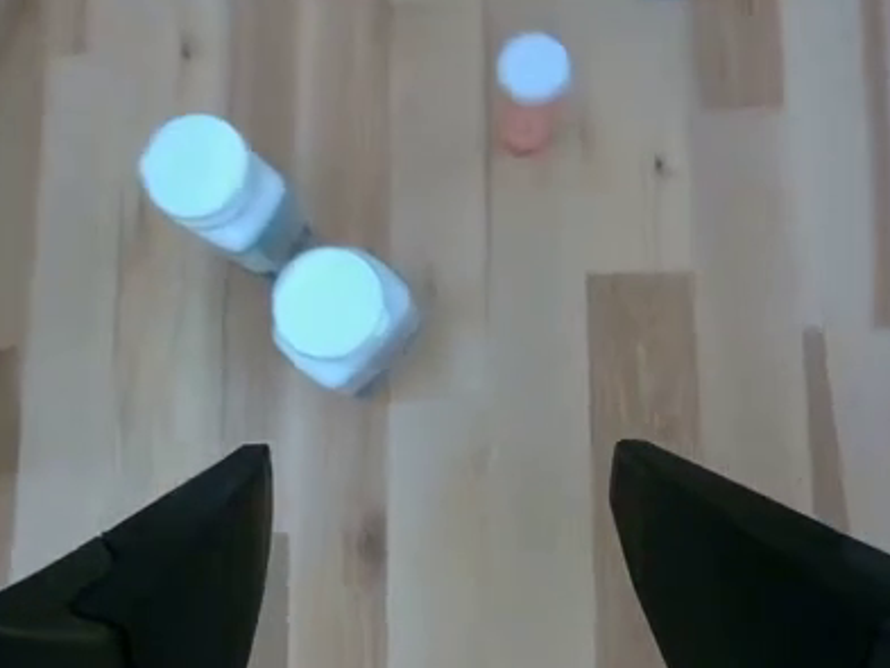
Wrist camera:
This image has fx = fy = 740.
(1) If a robot told to pick up whichever of the small bottle at (535,69) or the white bottle at (218,191) is on the left grabbed the wrong one, which did it grab?
Solution: the small bottle
(2) With x increasing toward the image's left edge, which of the white bottle at (218,191) or the small bottle at (535,69) has the smaller x?
Solution: the small bottle
(3) Cropping in from just one edge, from which edge, bottom or top, would the white bottle at (218,191) survive longer than the small bottle at (535,69)?
Solution: top
